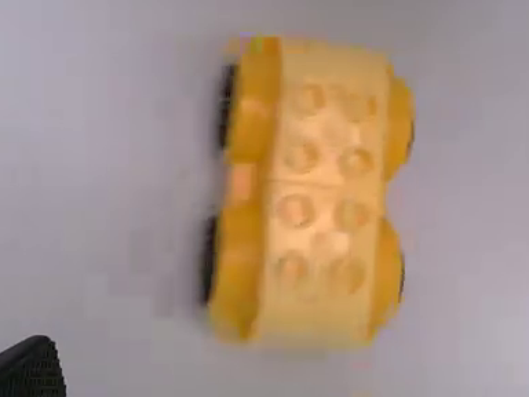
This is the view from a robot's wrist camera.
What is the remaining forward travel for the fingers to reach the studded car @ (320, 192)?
0.059 metres
